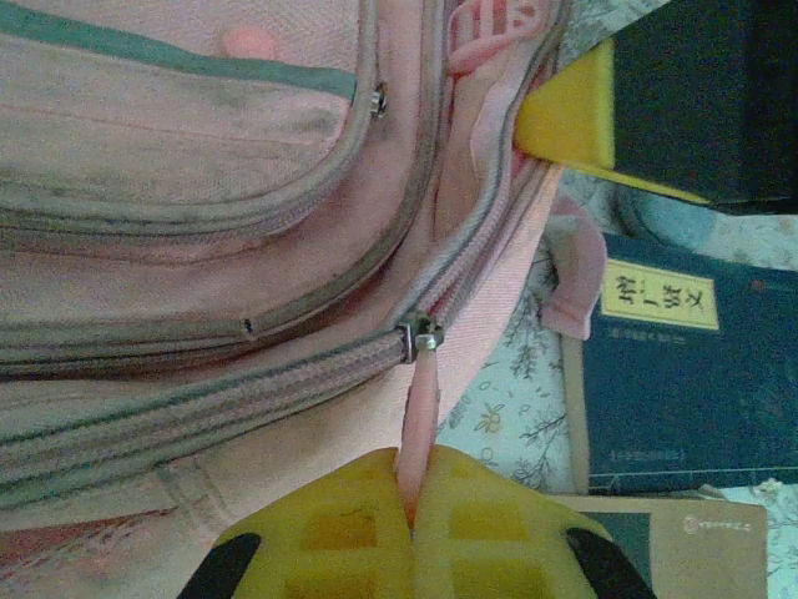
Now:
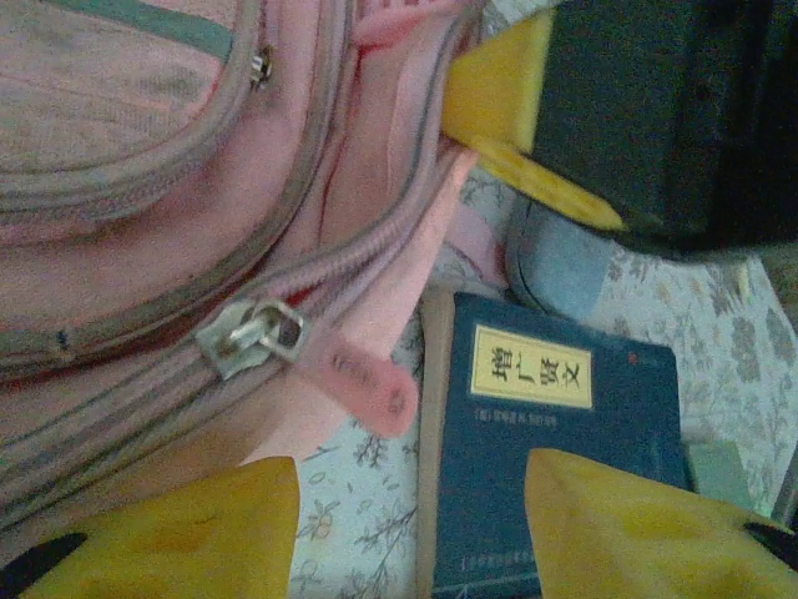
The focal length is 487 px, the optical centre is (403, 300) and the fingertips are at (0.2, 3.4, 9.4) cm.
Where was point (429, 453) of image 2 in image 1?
[572, 367]
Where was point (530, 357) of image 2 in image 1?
[652, 284]
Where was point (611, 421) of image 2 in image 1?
[740, 341]
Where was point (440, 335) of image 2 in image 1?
[568, 266]
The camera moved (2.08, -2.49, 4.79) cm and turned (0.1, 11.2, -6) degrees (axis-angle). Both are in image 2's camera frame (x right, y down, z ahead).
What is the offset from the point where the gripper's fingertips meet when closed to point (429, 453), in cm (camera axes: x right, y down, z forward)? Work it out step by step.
In image 1: (572, 367)
Lens distortion: small
With the camera's turn undone = (572, 367) rotated by (-0.1, -11.2, 6) degrees = (464, 377)
Parallax in y = 377 - 453 = -76 px
Pixels from centre = 377 - 300 = 77 px
Depth = (focal length * move down - pixels from centre * move ahead) / parallax = (487 * (-2.49) - 77 * 4.79) / (-76) = (-1212.63 - 368.83) / (-76) = -1581.46 / (-76) = 20.8 cm
Right of the camera = (x - centre x) * depth / focal length = (429 - 403) * 20.8 / 487 = 1.1 cm
Down from the camera = (y - centre y) * depth / focal length = (453 - 300) * 20.8 / 487 = 6.5 cm
Offset = (right, down, depth) - fingertips = (1.1, 6.5, 20.8) - (0.2, 3.4, 9.4) = (0.9, 3.1, 11.4) cm
Between the fingers? no
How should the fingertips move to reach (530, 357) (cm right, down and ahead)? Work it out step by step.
In image 1: (652, 284)
Lens distortion: small
With the camera's turn undone = (652, 284) rotated by (-0.1, -11.2, 6) degrees = (542, 305)
Parallax in y = 305 - 357 = -52 px
Pixels from centre = 305 - 300 = 5 px
Depth = (focal length * move down - pixels from centre * move ahead) / parallax = (487 * (-2.49) - 5 * 4.79) / (-52) = (-1212.63 - 23.95) / (-52) = -1236.58 / (-52) = 23.8 cm
Right of the camera = (x - centre x) * depth / focal length = (530 - 403) * 23.8 / 487 = 6.2 cm
Down from the camera = (y - centre y) * depth / focal length = (357 - 300) * 23.8 / 487 = 2.8 cm
Offset = (right, down, depth) - fingertips = (6.2, 2.8, 23.8) - (0.2, 3.4, 9.4) = (6.0, -0.6, 14.4) cm
Between the fingers? no
